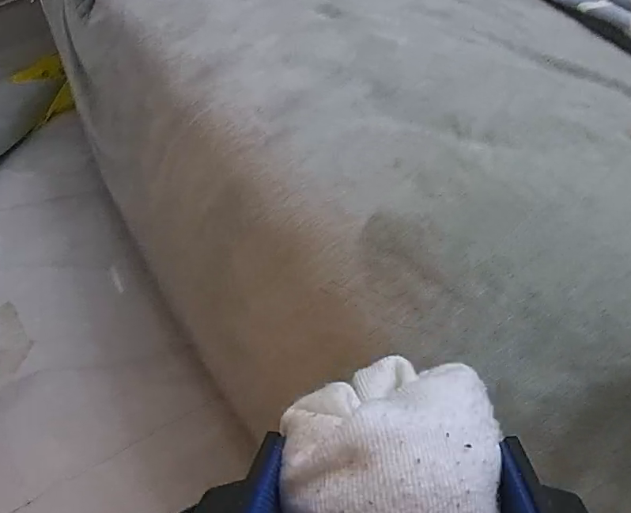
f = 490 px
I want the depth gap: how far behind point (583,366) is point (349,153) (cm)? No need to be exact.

Estimated 10 centimetres.

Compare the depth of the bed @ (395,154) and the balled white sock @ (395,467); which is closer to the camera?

It looks like the balled white sock is nearer.

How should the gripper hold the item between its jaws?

Gently but firmly, since it's soft.

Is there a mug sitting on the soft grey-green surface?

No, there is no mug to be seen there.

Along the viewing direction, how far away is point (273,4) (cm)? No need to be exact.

It's 46 centimetres away.

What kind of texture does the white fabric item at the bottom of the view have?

It has a fine ribbed knit texture with a few small dark specks.

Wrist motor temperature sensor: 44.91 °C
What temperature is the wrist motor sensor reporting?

44.91 °C

